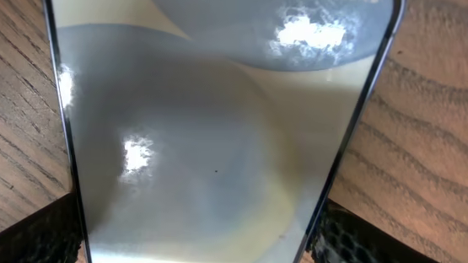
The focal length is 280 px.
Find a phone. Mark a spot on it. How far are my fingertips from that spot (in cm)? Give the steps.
Where the fingertips would meet: pixel (196, 208), depth ≈ 9.5 cm
Phone: pixel (219, 53), depth ≈ 6.3 cm
Ahead = object depth - fingertip depth = 6.3 - 9.5 = -3.2 cm
Right of the fingertips ≈ 0.6 cm
Down from the fingertips ≈ -4.7 cm
Straight-line distance = sqrt(ahead^2 + right^2 + down^2) = sqrt((-3.2)^2 + 0.6^2 + (-4.7)^2) = 5.7 cm
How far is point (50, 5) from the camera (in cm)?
6.0
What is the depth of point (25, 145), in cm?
8.7
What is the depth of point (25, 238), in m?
0.07
